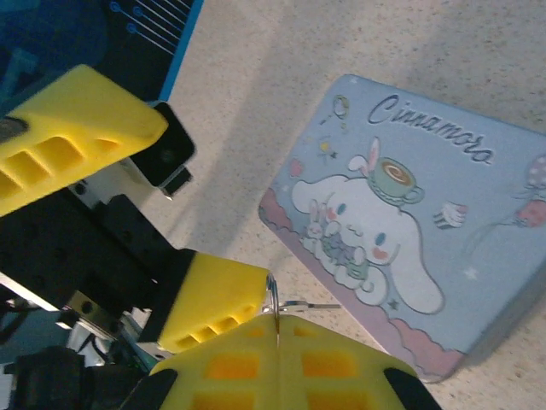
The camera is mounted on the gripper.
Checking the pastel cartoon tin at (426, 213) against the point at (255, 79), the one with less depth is the pastel cartoon tin at (426, 213).
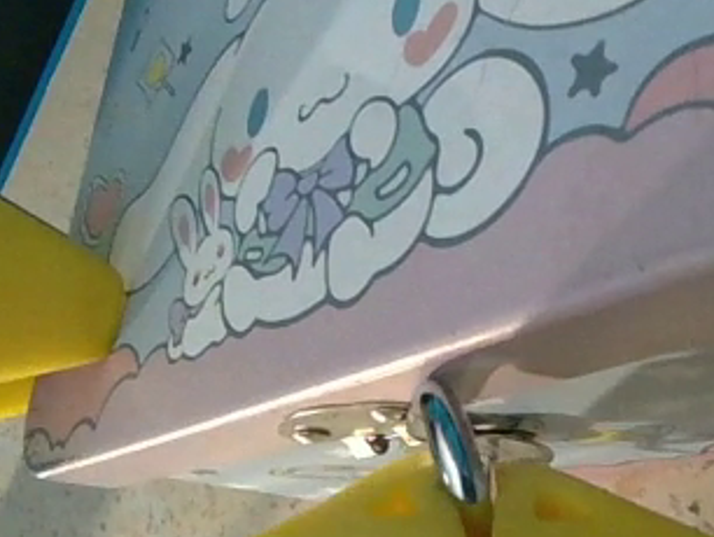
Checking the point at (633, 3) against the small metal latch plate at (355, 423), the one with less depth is the point at (633, 3).
